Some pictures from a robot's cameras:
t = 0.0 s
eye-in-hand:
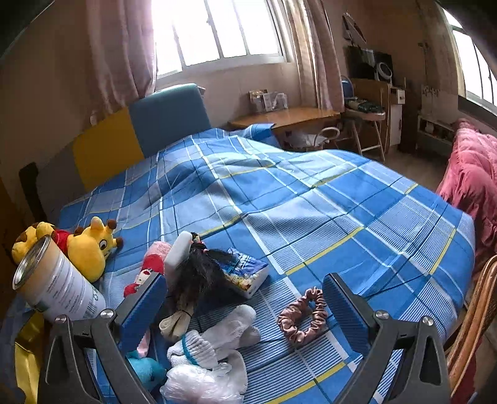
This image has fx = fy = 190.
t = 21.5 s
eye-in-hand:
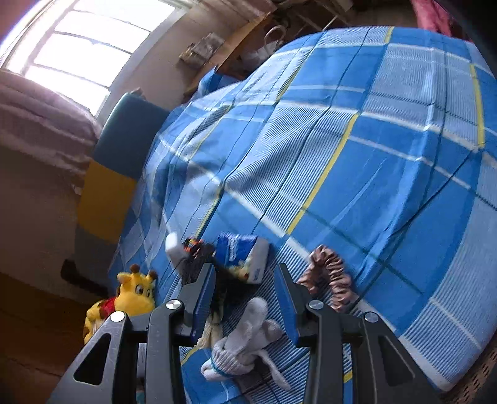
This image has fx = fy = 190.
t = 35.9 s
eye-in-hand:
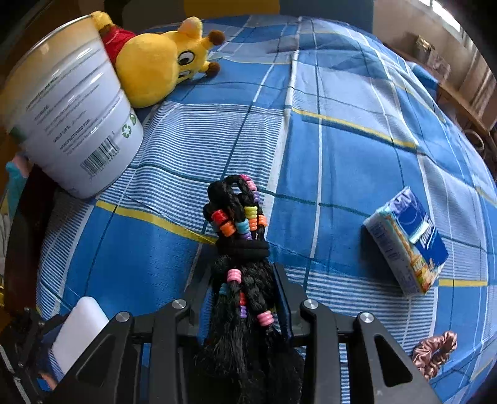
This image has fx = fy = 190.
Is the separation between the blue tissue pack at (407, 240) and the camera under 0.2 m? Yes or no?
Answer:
Yes.
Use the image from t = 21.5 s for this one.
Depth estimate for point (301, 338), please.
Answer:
Somewhere near 0.063 m.
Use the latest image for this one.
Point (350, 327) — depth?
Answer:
Depth: 0.063 m.
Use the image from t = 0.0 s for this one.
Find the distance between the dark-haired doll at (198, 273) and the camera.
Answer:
0.214 m.
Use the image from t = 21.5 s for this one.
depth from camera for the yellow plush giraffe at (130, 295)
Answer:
0.344 m from the camera.
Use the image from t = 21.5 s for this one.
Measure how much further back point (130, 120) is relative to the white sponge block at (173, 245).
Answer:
The gap is 0.479 m.
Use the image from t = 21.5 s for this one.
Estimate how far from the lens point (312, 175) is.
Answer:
About 0.199 m from the camera.
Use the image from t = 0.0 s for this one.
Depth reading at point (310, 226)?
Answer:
Looks like 0.320 m.
